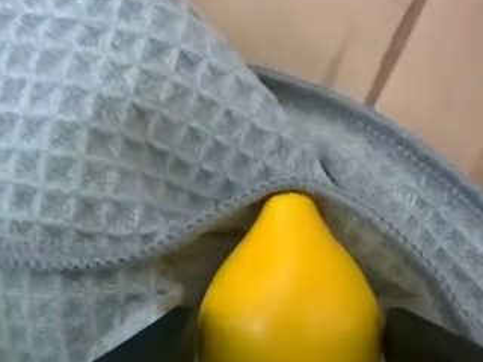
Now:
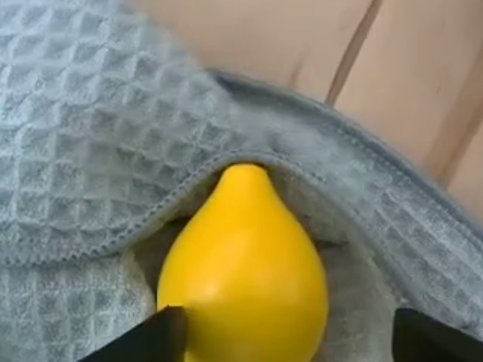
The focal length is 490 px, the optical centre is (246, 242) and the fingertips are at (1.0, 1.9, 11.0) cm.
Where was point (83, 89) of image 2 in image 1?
[120, 81]
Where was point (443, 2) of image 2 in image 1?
out of view
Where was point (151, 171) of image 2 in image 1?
[187, 174]
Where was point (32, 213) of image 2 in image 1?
[56, 213]
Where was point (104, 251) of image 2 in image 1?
[133, 260]
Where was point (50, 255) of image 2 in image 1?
[73, 261]
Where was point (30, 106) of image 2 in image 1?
[61, 96]
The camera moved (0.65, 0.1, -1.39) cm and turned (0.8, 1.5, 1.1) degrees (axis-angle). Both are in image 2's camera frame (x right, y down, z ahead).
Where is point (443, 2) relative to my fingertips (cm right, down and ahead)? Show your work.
In image 1: out of view, so can't triangulate
Estimated depth ~ 15.5 cm
Right of the camera = (x - centre x) * depth / focal length = (443 - 246) * 15.5 / 490 = 6.2 cm
Down from the camera = (y - centre y) * depth / focal length = (2 - 242) * 15.5 / 490 = -7.6 cm
From the fingertips = (right, down, depth) - fingertips = (6.2, -7.6, 15.5) - (1.0, 1.9, 11.0) = (5.2, -9.5, 4.5) cm
Between the fingers? no
